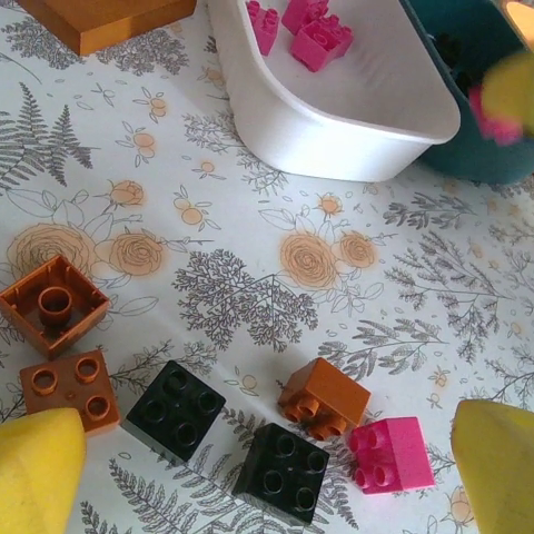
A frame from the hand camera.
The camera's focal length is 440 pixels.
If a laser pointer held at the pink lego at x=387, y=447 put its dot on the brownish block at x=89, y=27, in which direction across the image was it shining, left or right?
left
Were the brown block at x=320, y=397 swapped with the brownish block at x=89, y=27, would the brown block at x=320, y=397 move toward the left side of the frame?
yes
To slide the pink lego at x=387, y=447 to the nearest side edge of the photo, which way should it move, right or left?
right
